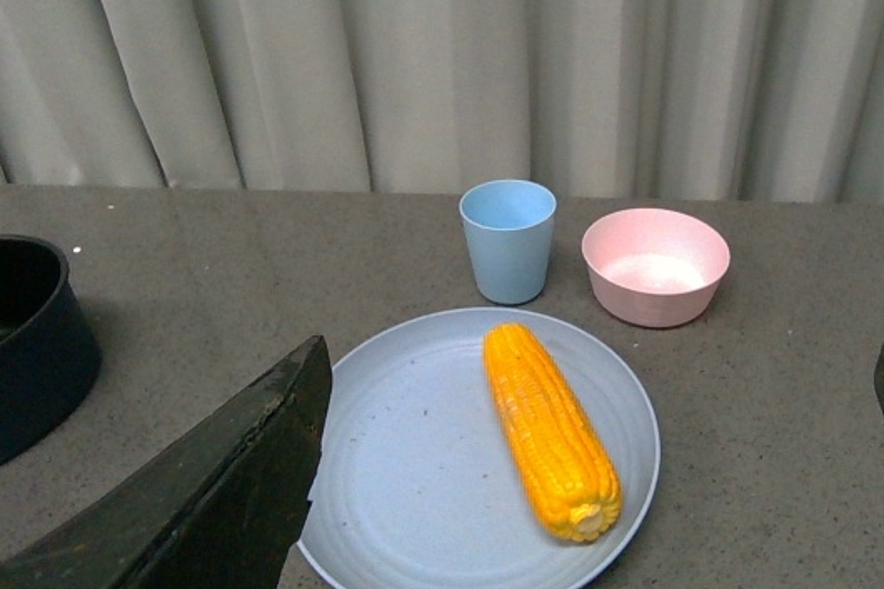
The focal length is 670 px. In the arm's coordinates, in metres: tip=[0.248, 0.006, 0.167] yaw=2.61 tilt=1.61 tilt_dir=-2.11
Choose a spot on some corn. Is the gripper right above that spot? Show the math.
Corn: at (564, 466)
Going straight down, the gripper lands: below the picture
Offset right in the picture ≈ 0.003 m
Offset up in the picture ≈ 0.172 m
Picture right, in the arm's axes = (cos(yaw), sin(yaw)) = (cos(2.61), sin(2.61)) = (-0.862, 0.507)
Picture up, in the arm's axes = (-sin(yaw), cos(yaw)) = (-0.507, -0.862)
Move = offset right × picture right + offset up × picture up = 0.003 × (-0.862, 0.507) + 0.172 × (-0.507, -0.862) = (-0.090, -0.147) m
Goal = tip + move = (0.248, 0.006) + (-0.090, -0.147) = (0.158, -0.141) m
Length of the move = √((-0.090)² + (-0.147)²) = 0.172 m
Lined up (within 0.02 m)? 0.172 ≥ 0.02, so no
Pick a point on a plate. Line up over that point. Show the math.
Plate: at (421, 511)
Going straight down, the gripper lands: below the picture
Offset right in the picture ≈ -0.081 m
Offset up in the picture ≈ 0.179 m
Picture right, in the arm's axes = (cos(yaw), sin(yaw)) = (cos(2.61), sin(2.61)) = (-0.862, 0.507)
Picture up, in the arm's axes = (-sin(yaw), cos(yaw)) = (-0.507, -0.862)
Move = offset right × picture right + offset up × picture up = -0.081 × (-0.862, 0.507) + 0.179 × (-0.507, -0.862) = (-0.021, -0.195) m
Goal = tip + move = (0.248, 0.006) + (-0.021, -0.195) = (0.227, -0.189) m
Length of the move = √((-0.021)² + (-0.195)²) = 0.196 m
Lined up before the move (within 0.02 m)? 0.196 ≥ 0.02, so no
